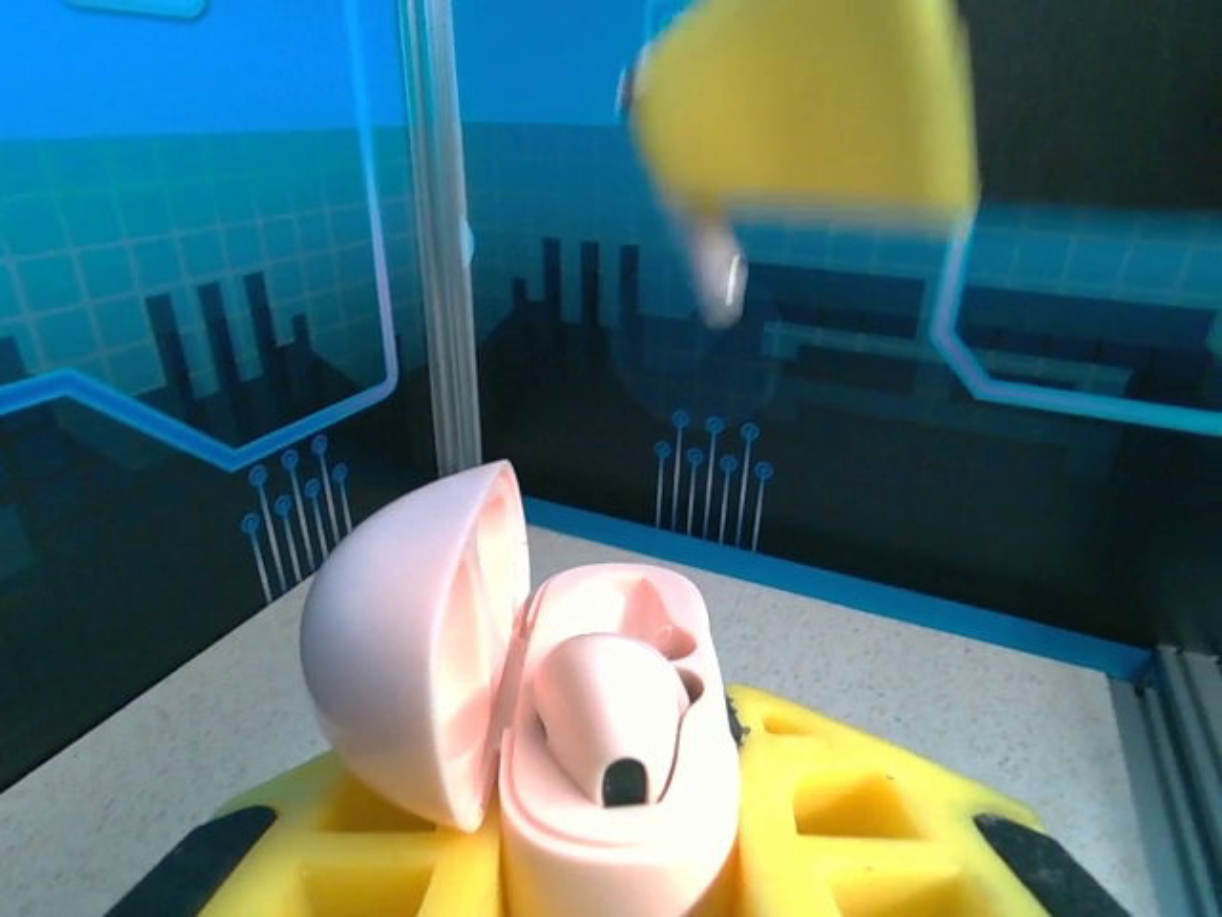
(1) To pass between the lid and the earbud at (608, 692) without going around either, which side of the earbud at (608, 692) should the fingers skim past, right or left? Format: JSON
Solution: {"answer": "left"}
(2) To slide the lid toward the earbud at (608, 692), which way do I push it, right or left, from the camera's view? Format: JSON
Solution: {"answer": "right"}
